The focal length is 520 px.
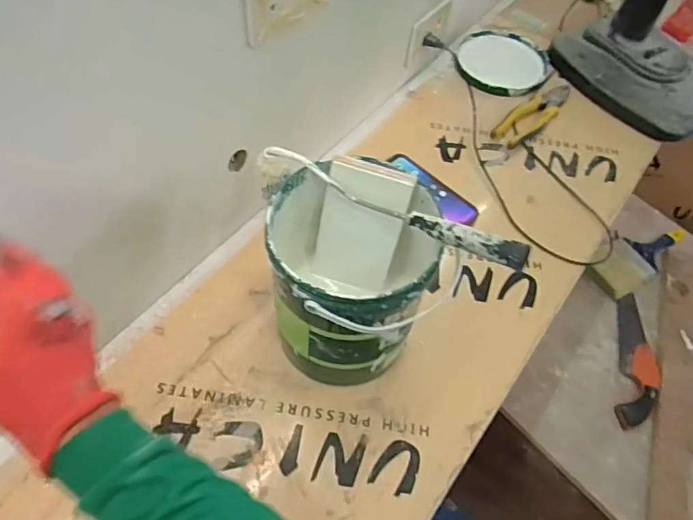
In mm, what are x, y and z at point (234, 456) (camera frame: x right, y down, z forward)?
(-124, 218, 580)

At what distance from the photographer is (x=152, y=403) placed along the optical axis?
60.5 cm

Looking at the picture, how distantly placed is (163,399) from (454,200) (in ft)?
1.626

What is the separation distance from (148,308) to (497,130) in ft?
2.030

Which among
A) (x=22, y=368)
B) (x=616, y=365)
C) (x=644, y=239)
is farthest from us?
(x=644, y=239)

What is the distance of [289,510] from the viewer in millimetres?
558

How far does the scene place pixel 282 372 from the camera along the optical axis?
640 millimetres

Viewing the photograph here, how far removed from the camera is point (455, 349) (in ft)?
2.216

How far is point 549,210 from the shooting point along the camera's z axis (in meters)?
0.811

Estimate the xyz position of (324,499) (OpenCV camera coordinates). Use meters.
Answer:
(-0.024, 0.259, 0.564)

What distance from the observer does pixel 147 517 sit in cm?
33.2

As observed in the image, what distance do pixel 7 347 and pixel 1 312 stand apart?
0.95 inches

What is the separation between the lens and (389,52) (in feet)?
2.801

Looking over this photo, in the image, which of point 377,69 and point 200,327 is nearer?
point 200,327

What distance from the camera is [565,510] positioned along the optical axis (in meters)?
0.938

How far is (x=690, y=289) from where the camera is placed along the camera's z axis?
103.5 centimetres

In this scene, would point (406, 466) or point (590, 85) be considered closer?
point (406, 466)

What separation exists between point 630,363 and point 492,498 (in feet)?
1.465

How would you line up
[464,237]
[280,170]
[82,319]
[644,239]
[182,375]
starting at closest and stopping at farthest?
1. [82,319]
2. [464,237]
3. [280,170]
4. [182,375]
5. [644,239]

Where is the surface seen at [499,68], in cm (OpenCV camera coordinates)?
(29.1, -36.4, 99.2)

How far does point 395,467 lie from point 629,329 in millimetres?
643

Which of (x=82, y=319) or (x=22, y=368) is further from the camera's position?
(x=82, y=319)

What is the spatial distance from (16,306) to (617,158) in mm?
890
